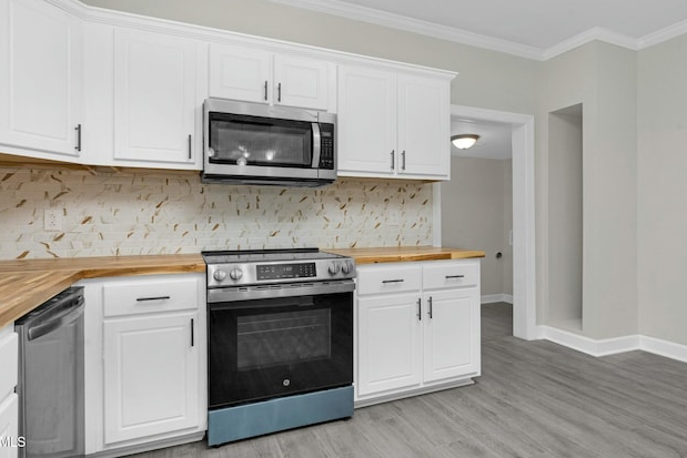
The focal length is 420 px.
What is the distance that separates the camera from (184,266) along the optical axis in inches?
80.7

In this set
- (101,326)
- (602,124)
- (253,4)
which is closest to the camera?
(101,326)

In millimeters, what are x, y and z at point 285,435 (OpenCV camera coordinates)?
(-305, 1091, 2219)

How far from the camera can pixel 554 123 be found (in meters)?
3.97

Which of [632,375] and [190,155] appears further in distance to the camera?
[632,375]

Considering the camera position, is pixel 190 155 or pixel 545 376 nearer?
pixel 190 155

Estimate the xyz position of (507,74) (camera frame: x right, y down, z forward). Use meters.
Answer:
(1.52, -1.42, 3.85)

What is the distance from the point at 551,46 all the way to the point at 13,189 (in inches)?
169

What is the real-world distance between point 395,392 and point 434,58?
265 cm

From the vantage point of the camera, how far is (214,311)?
2.08 m

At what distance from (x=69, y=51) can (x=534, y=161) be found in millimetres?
3706

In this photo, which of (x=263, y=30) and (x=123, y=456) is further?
(x=263, y=30)

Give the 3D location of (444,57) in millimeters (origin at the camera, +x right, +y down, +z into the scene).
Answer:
(860, -1464, 3556)

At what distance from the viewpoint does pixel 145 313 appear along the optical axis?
6.58ft

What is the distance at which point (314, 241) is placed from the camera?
3.02 m

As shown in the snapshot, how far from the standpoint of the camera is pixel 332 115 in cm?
259

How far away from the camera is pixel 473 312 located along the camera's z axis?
2.82m

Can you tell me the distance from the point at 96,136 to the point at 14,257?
0.83 meters

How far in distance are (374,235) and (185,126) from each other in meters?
1.57

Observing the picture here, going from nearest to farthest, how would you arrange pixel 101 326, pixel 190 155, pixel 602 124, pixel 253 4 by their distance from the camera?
pixel 101 326 < pixel 190 155 < pixel 253 4 < pixel 602 124

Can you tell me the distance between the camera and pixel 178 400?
81.4 inches

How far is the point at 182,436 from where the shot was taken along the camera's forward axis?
2.12m

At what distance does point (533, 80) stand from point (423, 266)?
8.27 ft
